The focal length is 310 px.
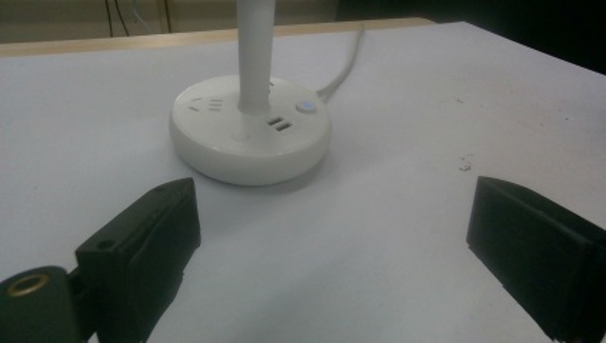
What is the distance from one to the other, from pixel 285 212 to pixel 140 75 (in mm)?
217

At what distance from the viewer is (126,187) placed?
0.192 m

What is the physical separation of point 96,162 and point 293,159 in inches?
5.20

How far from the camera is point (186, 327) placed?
0.446ft

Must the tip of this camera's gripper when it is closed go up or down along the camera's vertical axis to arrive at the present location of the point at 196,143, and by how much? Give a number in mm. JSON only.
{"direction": "up", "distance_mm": 23}

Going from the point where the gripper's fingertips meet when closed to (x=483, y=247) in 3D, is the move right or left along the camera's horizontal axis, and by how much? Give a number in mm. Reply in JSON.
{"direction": "right", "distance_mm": 39}

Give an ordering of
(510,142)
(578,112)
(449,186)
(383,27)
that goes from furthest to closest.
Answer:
(383,27) → (578,112) → (510,142) → (449,186)

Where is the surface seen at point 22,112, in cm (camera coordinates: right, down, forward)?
(-21.4, -4.5, 23.5)

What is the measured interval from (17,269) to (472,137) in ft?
1.116

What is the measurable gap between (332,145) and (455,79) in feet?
0.802

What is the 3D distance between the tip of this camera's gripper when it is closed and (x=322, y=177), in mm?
110

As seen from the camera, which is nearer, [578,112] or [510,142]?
[510,142]

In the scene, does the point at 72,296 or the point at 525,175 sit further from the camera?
the point at 525,175

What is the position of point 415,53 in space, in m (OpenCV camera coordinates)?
(0.165, -0.171, 0.448)

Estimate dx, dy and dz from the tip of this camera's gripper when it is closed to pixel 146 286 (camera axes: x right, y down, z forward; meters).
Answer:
(-0.042, 0.017, -0.050)

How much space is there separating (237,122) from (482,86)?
1.097 ft

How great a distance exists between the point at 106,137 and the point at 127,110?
0.039 meters

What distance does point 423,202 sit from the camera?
217 mm

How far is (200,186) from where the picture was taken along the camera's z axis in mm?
200

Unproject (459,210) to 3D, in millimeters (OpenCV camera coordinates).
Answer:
(110, 28, 216)

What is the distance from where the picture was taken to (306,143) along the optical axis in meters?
0.205

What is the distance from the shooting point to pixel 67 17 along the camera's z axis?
1.086m

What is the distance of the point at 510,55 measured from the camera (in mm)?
510

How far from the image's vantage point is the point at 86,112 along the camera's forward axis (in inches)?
9.67

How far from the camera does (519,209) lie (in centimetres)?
7.3

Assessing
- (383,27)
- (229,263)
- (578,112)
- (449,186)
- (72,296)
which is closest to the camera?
(72,296)

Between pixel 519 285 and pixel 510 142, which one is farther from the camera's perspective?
pixel 510 142
